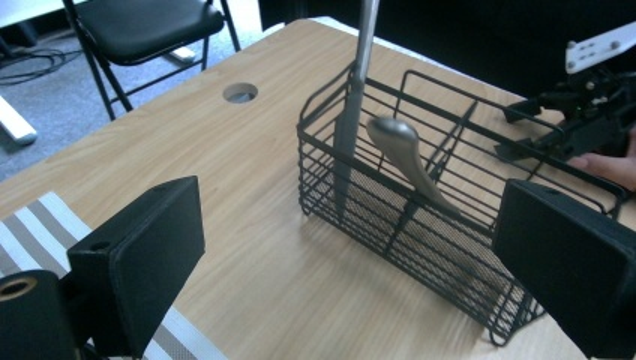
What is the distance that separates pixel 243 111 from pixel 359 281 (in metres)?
0.272

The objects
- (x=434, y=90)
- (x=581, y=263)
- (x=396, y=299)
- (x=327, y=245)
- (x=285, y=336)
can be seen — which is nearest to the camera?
(x=581, y=263)

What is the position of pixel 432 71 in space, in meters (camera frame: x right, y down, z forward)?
(0.179, -0.171, 0.507)

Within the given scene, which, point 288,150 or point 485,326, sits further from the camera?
point 288,150

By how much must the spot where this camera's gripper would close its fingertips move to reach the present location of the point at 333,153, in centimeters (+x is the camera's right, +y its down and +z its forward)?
(0.1, -2.6, 11.1)

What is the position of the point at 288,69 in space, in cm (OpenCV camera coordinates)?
(-4.6, -17.2, 50.5)

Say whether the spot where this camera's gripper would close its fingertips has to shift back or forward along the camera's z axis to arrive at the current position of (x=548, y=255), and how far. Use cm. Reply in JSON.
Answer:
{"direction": "back", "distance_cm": 3.9}

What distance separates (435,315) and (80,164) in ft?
1.338

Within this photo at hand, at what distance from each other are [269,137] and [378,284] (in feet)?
0.720

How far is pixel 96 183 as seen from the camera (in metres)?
0.355

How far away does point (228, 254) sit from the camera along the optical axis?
304mm

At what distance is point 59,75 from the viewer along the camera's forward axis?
5.019 ft

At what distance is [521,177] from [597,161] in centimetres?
7.1

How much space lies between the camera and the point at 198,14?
0.987 meters

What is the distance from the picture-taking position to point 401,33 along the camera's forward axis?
1.384 m

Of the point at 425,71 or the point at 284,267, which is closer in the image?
the point at 284,267

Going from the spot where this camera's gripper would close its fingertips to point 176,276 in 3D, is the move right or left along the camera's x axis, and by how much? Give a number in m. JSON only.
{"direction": "left", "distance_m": 0.044}

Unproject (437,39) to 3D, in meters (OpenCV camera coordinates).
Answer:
(0.477, -0.564, 1.298)

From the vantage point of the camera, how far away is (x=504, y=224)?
0.292 ft

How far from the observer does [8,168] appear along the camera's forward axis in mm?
1164

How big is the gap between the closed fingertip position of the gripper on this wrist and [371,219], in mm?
224

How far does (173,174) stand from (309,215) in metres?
0.163

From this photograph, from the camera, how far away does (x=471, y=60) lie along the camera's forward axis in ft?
4.107

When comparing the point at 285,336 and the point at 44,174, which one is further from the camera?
the point at 44,174

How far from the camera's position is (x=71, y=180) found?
0.356 meters

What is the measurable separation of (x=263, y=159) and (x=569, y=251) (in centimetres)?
33.7

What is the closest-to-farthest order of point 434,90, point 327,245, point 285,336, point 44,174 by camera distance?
point 285,336
point 327,245
point 44,174
point 434,90
